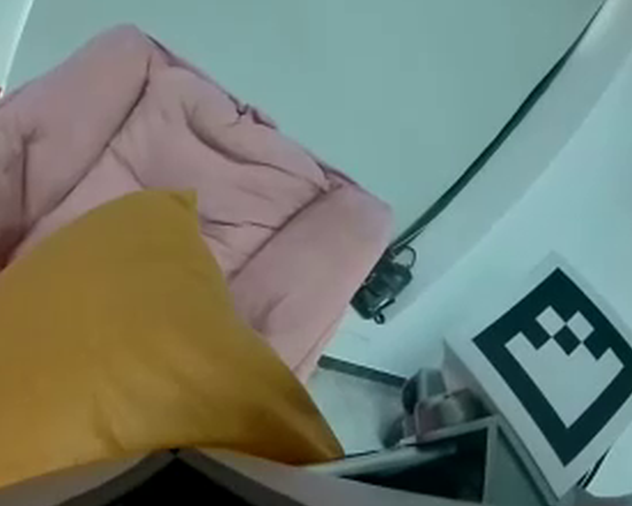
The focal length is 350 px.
is the surface at [419, 359] further away than 40in from cam
Answer in JSON.
=> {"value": true}
Does the camera see the surface at [283, 212] at a greater distance than the surface at [297, 33]? Answer in JSON.
=> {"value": false}
For this photo, is the surface at [355, 37] or the surface at [249, 116] closer to the camera? Answer in JSON.
=> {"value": "surface at [249, 116]"}
How far does the surface at [283, 212] sit from the surface at [70, 86]? (in inches) Answer in JSON.
=> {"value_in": 16.8}
